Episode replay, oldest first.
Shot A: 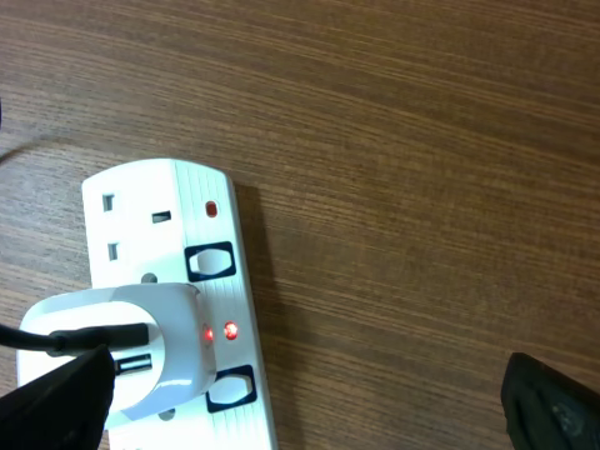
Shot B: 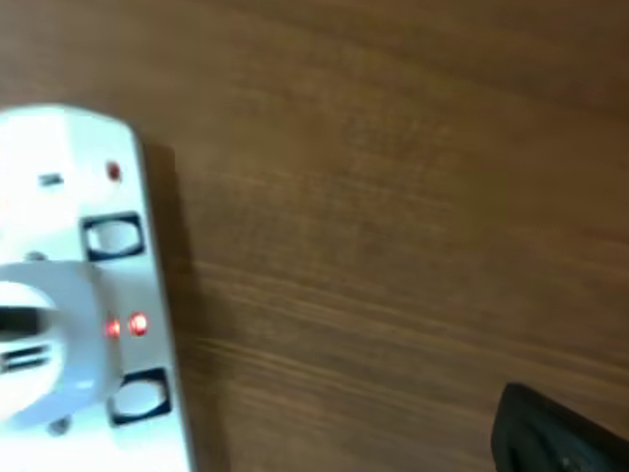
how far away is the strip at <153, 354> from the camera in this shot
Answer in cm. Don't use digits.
Nineteen centimetres
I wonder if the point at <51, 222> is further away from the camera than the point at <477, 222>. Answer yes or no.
No
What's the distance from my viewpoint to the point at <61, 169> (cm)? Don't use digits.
Eighteen centimetres
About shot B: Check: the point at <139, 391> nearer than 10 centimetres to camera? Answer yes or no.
No
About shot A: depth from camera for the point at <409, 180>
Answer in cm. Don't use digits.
Twenty centimetres
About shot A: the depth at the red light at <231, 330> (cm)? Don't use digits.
Seventeen centimetres
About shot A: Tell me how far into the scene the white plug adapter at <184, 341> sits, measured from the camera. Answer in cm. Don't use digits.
Fourteen centimetres
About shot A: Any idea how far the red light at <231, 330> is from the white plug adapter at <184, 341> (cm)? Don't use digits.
Three centimetres
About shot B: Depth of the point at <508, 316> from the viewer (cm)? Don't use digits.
Twenty-two centimetres
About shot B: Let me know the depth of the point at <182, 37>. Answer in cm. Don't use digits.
Twenty-two centimetres
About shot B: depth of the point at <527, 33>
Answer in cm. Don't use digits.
Twenty-four centimetres
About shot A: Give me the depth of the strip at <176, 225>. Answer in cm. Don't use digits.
Eighteen centimetres
